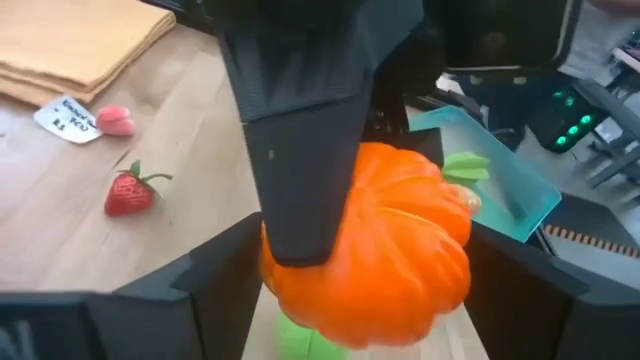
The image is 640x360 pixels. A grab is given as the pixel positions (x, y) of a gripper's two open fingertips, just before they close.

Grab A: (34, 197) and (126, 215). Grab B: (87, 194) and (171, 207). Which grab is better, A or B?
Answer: B

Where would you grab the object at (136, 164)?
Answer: [[111, 180], [148, 220]]

